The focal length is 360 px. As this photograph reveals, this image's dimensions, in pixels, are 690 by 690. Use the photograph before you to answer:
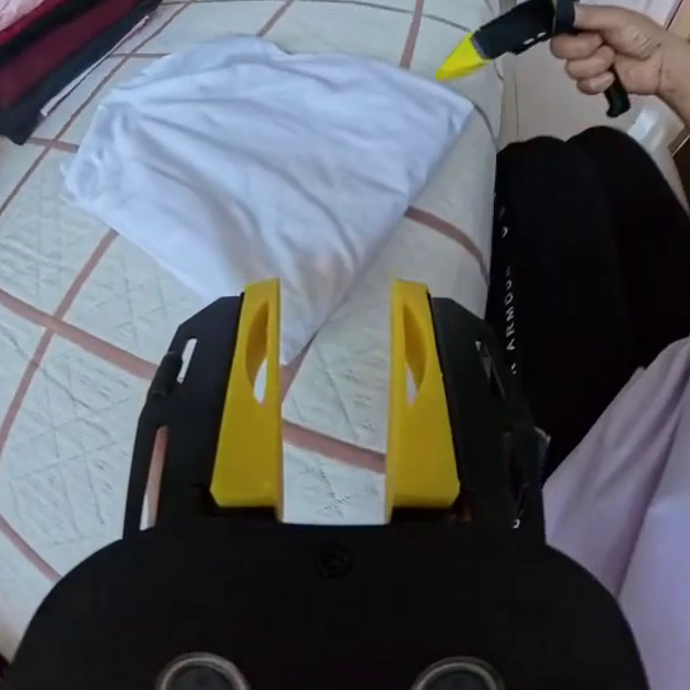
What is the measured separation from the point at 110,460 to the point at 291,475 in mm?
127

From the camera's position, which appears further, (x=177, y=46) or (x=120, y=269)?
(x=177, y=46)

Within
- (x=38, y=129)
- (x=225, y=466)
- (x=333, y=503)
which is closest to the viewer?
(x=225, y=466)

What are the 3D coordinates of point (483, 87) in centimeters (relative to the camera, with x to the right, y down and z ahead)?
(16.5, -28.4, 32.1)

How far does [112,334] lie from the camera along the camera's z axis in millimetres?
231

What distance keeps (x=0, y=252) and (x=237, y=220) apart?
27.3 centimetres

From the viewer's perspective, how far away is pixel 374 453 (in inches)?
8.72

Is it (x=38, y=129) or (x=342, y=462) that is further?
(x=38, y=129)

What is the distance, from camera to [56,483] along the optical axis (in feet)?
0.668

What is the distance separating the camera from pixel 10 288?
0.240m

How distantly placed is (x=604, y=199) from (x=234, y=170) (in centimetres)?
38.4

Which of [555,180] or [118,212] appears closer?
[118,212]

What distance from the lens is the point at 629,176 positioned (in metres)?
0.313

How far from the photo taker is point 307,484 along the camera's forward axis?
0.214 m

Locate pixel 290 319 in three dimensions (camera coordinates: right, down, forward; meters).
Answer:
(-0.036, -0.017, 0.237)

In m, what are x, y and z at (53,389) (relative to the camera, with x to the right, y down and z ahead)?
(-0.223, 0.043, 0.220)

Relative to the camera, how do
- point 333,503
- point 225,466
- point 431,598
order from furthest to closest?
1. point 333,503
2. point 225,466
3. point 431,598

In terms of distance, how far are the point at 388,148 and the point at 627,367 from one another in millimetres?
301

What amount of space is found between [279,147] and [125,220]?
0.148m

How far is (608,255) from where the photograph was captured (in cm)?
30.0

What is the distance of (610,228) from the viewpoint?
0.304 m

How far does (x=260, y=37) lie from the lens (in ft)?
1.040

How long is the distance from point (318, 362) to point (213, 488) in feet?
0.553
